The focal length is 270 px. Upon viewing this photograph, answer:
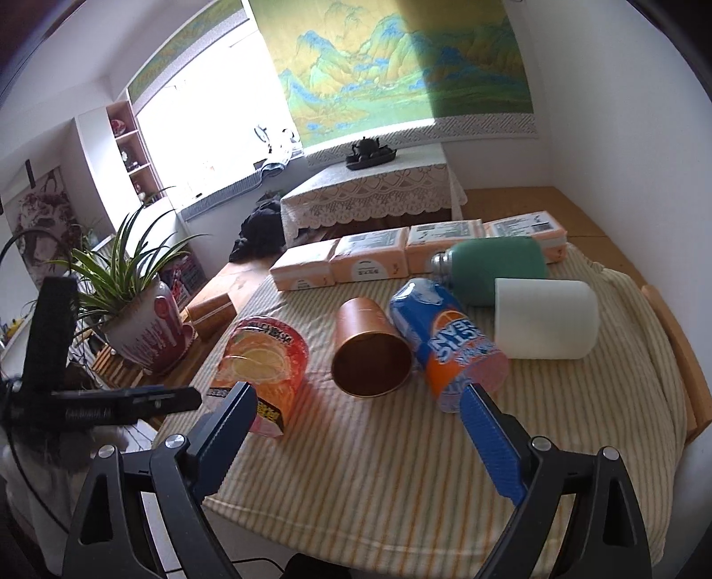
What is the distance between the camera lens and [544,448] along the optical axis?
0.204ft

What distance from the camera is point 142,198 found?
5.923 ft

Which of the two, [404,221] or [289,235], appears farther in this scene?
[289,235]

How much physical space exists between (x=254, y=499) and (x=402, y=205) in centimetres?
100.8

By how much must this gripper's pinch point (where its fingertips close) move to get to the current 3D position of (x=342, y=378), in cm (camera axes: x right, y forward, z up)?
(-1.4, 11.6, -2.7)

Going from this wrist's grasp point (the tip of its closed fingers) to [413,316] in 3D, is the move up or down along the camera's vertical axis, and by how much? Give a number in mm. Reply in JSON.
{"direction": "up", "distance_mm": 30}

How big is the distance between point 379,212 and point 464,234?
2.418 feet

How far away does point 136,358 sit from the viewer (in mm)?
355

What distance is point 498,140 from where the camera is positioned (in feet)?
4.004

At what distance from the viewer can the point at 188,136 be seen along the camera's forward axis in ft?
7.077

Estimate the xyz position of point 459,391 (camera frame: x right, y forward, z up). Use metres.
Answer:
(0.073, 0.182, -0.059)

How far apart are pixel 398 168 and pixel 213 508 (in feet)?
3.532

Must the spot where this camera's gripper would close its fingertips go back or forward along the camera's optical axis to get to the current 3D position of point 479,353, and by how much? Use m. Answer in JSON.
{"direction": "forward", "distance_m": 0.049}

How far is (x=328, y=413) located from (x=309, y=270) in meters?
0.236

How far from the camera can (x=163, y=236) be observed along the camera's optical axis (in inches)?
77.50

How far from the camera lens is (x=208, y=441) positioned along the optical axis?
0.071 metres

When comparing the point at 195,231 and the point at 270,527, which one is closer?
the point at 270,527

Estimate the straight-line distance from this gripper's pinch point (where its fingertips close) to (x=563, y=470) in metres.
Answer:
0.098

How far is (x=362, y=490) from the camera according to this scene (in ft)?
0.597

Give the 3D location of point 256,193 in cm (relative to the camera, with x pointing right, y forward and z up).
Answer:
(-74.8, 181.2, 85.8)

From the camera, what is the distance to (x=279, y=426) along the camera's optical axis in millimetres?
213

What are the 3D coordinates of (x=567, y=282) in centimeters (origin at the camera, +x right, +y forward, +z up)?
(18.5, 18.9, 2.4)

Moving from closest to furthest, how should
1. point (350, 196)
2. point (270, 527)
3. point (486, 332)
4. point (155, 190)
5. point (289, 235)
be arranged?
1. point (270, 527)
2. point (486, 332)
3. point (350, 196)
4. point (289, 235)
5. point (155, 190)

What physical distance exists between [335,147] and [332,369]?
5.340 feet

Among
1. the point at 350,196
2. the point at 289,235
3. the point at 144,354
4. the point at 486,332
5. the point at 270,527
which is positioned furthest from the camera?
the point at 289,235

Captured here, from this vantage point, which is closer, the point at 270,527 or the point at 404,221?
the point at 270,527

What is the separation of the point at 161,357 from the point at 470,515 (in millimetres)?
494
